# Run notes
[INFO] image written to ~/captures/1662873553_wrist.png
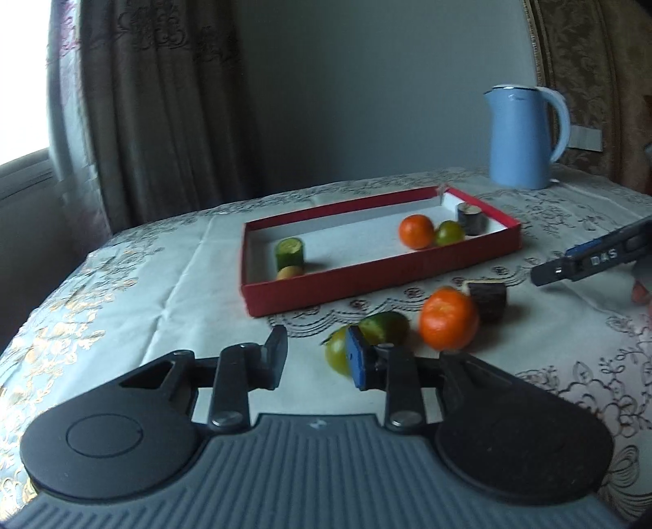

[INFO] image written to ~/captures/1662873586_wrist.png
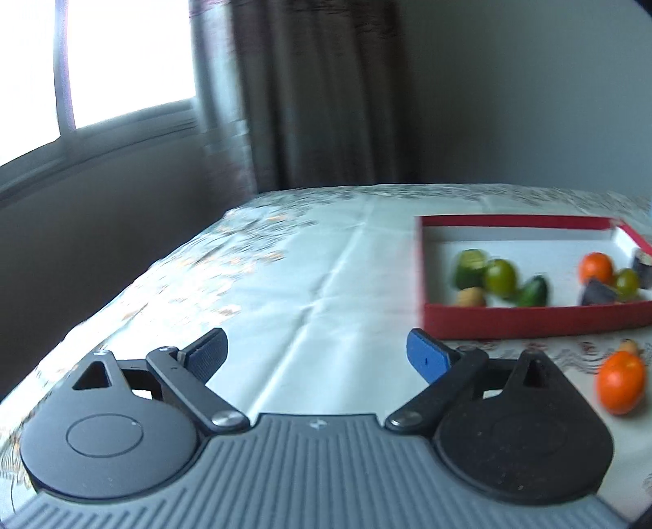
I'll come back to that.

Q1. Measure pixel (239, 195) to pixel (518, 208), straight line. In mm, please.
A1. 631

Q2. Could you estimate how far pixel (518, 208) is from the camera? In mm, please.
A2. 425

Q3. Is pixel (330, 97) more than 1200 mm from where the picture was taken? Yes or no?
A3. No

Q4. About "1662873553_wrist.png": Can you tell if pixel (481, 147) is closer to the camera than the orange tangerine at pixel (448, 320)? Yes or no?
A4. No

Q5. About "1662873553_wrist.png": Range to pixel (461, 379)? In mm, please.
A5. 74

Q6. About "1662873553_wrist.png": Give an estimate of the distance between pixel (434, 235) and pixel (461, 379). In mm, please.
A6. 281

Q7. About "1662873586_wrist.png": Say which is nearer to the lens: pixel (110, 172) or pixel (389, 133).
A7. pixel (110, 172)

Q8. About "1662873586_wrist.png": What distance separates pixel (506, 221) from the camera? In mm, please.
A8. 329

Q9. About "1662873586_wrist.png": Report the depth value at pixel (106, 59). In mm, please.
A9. 538

